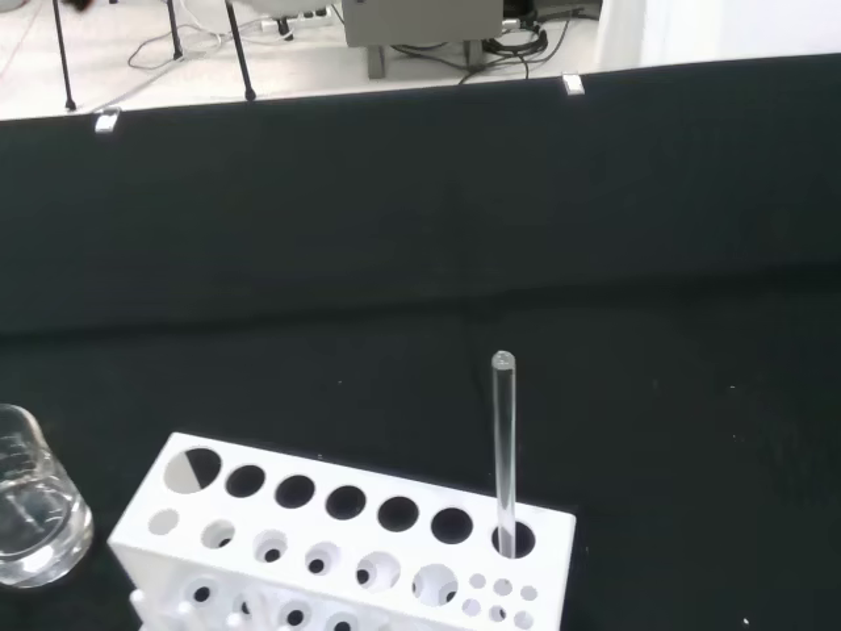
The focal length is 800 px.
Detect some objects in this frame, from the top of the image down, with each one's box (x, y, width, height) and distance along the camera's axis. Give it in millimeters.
metal clip: [562, 74, 23, 22]; 870 mm
metal clip: [95, 108, 26, 26]; 854 mm
glass stirring rod: [491, 351, 25, 208]; 270 mm
glass beaker: [0, 404, 93, 184]; 469 mm
white power strip: [109, 434, 467, 197]; 415 mm

